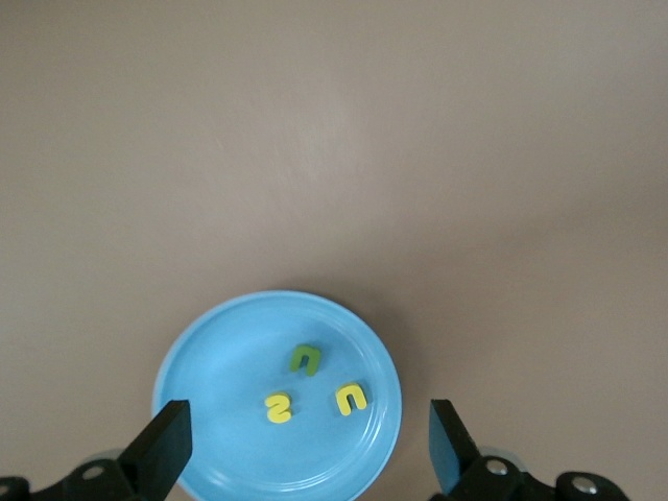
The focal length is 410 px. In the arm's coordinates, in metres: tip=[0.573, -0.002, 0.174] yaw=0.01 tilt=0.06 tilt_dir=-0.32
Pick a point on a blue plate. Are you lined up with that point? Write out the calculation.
Blue plate: pixel (213, 355)
Spot straight below the gripper: (313, 309)
Gap right in the image ~ -0.083 m
Gap up in the image ~ -0.038 m
Image right, in the arm's axes = (cos(yaw), sin(yaw)) = (cos(0.01), sin(0.01)) = (1.000, 0.010)
Image up, in the arm's axes = (-sin(yaw), cos(yaw)) = (-0.010, 1.000)
Move = gap right * image right + gap up * image up = -0.083 * (1.000, 0.010) + (-0.038) * (-0.010, 1.000) = (-0.083, -0.039) m
Target = tip + move = (0.573, -0.002) + (-0.083, -0.039) = (0.490, -0.041) m
Distance to move = sqrt((-0.083)**2 + (-0.039)**2) = 0.092 m
Lined up (within 0.02 m)? 0.092 >= 0.02, so no
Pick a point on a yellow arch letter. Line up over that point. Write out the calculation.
Yellow arch letter: pixel (353, 392)
Spot straight below the gripper: (313, 309)
Gap right in the image ~ 0.032 m
Gap up in the image ~ -0.074 m
Image right, in the arm's axes = (cos(yaw), sin(yaw)) = (cos(0.01), sin(0.01)) = (1.000, 0.010)
Image up, in the arm's axes = (-sin(yaw), cos(yaw)) = (-0.010, 1.000)
Move = gap right * image right + gap up * image up = 0.032 * (1.000, 0.010) + (-0.074) * (-0.010, 1.000) = (0.033, -0.074) m
Target = tip + move = (0.573, -0.002) + (0.033, -0.074) = (0.606, -0.076) m
Distance to move = sqrt(0.033**2 + (-0.074)**2) = 0.081 m
Lined up to begin with (within 0.02 m)? 0.081 >= 0.02, so no
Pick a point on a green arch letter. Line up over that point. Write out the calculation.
Green arch letter: pixel (305, 351)
Spot straight below the gripper: (313, 309)
Gap right in the image ~ -0.007 m
Gap up in the image ~ -0.037 m
Image right, in the arm's axes = (cos(yaw), sin(yaw)) = (cos(0.01), sin(0.01)) = (1.000, 0.010)
Image up, in the arm's axes = (-sin(yaw), cos(yaw)) = (-0.010, 1.000)
Move = gap right * image right + gap up * image up = -0.007 * (1.000, 0.010) + (-0.037) * (-0.010, 1.000) = (-0.007, -0.037) m
Target = tip + move = (0.573, -0.002) + (-0.007, -0.037) = (0.566, -0.039) m
Distance to move = sqrt((-0.007)**2 + (-0.037)**2) = 0.038 m
Lined up to begin with (within 0.02 m)? 0.038 >= 0.02, so no
